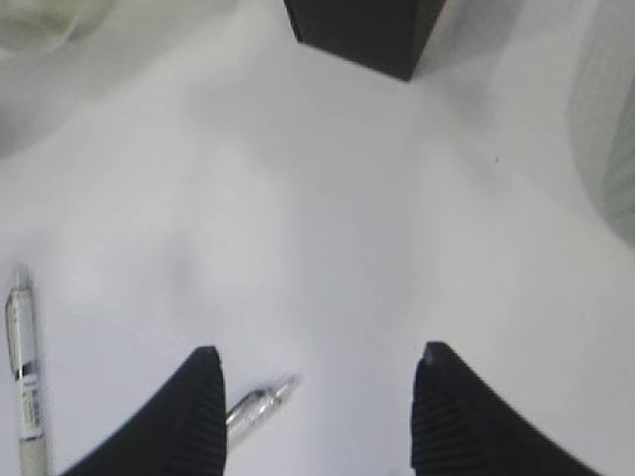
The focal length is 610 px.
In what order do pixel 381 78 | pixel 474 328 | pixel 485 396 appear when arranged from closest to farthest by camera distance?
pixel 485 396 < pixel 474 328 < pixel 381 78

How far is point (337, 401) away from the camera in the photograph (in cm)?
33.2

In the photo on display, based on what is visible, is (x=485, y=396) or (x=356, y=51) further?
(x=356, y=51)

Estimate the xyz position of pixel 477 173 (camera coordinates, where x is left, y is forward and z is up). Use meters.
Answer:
(-0.089, 0.339, 0.036)

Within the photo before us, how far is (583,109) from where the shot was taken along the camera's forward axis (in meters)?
0.34

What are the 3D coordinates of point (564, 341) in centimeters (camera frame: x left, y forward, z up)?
(-12.9, 32.2, -5.4)

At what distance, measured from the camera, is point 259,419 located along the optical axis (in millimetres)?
328

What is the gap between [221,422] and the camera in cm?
11.3

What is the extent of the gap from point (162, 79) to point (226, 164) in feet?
0.22

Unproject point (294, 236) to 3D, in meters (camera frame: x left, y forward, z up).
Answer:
(0.013, 0.346, 0.001)

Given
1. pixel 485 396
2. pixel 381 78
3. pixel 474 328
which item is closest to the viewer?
pixel 485 396

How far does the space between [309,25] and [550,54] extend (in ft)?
0.44

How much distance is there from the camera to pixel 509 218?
33.4 cm

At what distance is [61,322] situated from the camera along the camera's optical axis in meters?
0.36

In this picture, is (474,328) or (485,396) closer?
(485,396)

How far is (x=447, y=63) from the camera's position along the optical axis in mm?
350

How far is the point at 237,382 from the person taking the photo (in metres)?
0.34

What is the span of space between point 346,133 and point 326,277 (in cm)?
8.3

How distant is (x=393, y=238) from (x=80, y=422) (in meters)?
0.20

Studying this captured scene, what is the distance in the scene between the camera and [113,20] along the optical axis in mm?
378

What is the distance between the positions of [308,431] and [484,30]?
0.800 ft

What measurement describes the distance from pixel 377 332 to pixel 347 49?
0.518 feet

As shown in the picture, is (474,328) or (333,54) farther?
(333,54)
